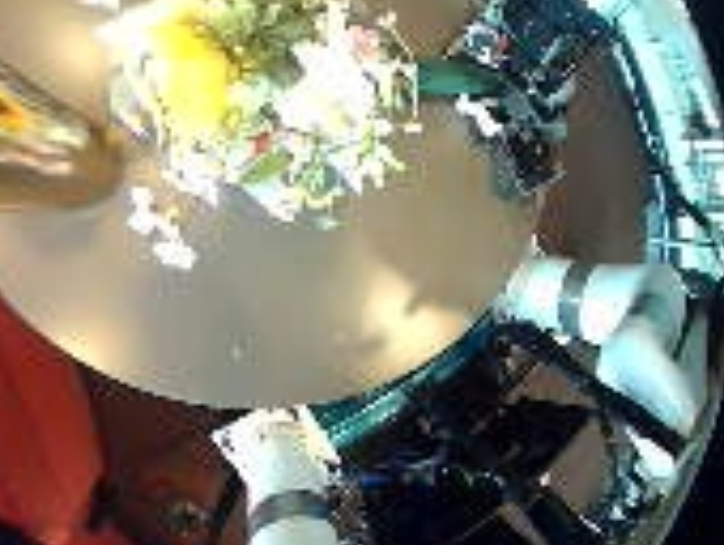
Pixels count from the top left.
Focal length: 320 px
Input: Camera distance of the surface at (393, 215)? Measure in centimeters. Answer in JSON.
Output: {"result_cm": 37.6}
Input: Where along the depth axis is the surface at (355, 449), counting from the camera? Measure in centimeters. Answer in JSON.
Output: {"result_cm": 49.9}
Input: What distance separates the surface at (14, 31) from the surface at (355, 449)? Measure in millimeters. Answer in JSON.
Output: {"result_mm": 772}
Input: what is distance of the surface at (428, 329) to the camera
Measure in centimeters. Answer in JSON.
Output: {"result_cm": 41.6}
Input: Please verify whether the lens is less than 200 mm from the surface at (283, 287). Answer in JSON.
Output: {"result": false}
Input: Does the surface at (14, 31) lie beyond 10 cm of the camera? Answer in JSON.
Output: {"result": true}
